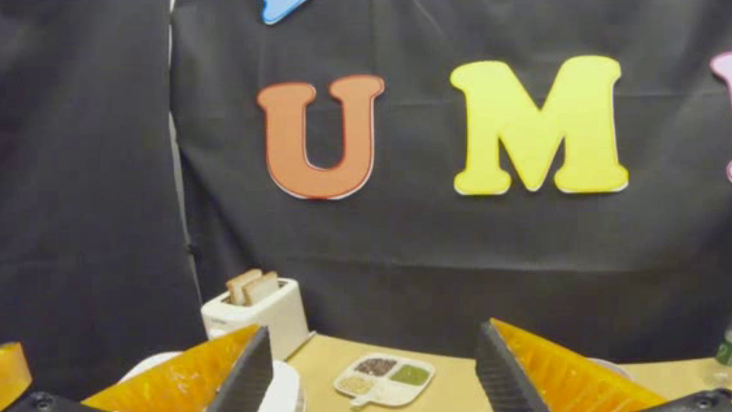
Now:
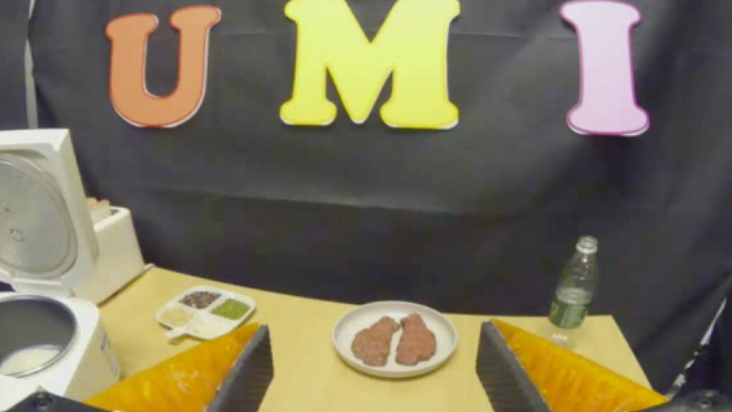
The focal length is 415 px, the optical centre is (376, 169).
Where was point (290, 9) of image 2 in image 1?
[455, 78]
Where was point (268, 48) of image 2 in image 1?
[436, 118]
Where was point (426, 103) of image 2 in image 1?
[598, 167]
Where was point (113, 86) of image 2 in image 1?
[271, 157]
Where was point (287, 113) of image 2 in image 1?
[461, 184]
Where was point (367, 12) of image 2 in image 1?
[533, 79]
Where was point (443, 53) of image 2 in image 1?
[610, 117]
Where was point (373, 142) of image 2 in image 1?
[546, 207]
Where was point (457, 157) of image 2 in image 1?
[628, 218]
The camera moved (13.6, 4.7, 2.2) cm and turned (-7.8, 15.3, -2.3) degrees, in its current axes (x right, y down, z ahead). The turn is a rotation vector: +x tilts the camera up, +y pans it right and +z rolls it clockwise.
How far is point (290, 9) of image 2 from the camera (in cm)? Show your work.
Same point in image 1: (455, 78)
Lens distortion: too large to triangulate
Depth by eye: about 79.6 cm
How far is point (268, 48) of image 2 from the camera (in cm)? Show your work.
Same point in image 1: (436, 118)
Lens distortion: too large to triangulate
Depth by eye: about 80.9 cm
